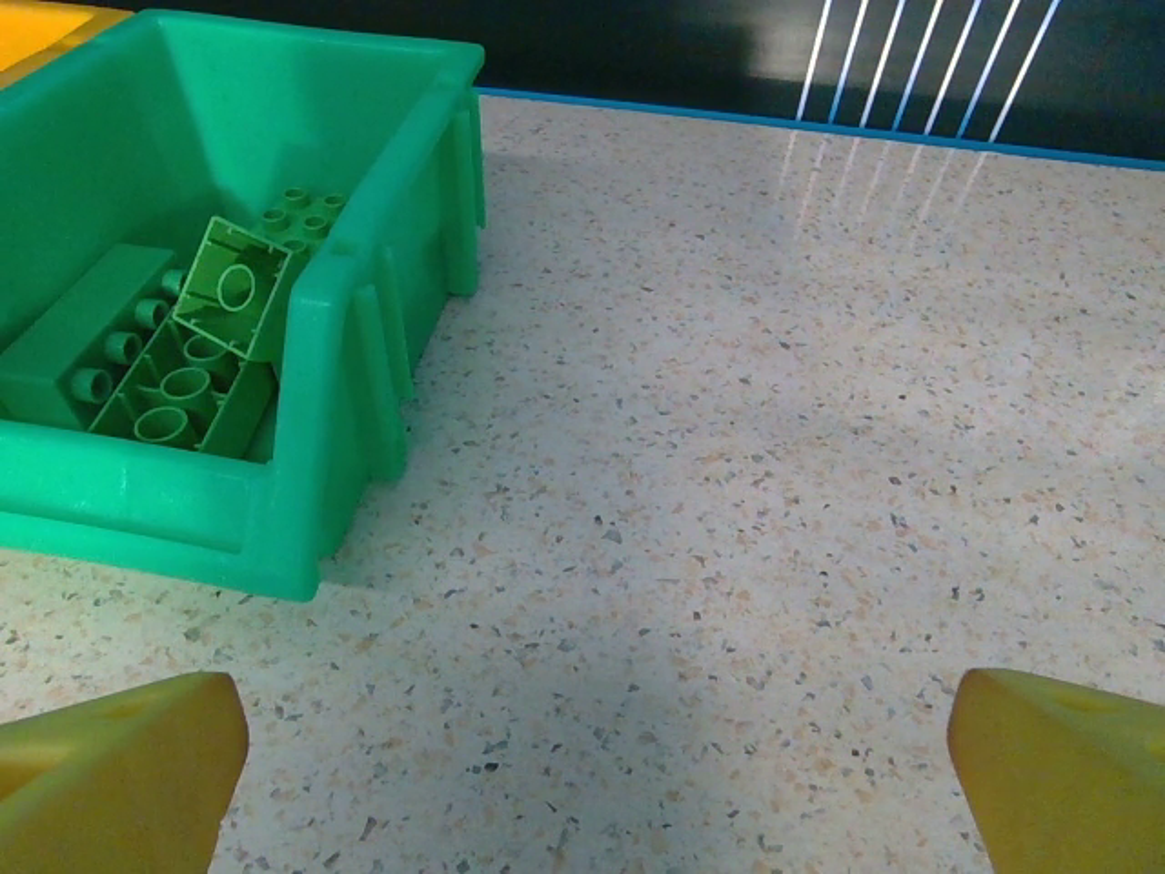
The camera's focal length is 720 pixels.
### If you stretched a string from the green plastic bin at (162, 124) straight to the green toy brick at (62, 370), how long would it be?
The green plastic bin at (162, 124) and the green toy brick at (62, 370) sit about 10.7 centimeters from each other.

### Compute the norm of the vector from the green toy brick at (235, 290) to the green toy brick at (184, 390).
A straight line from the green toy brick at (235, 290) to the green toy brick at (184, 390) would be 3.4 centimeters long.

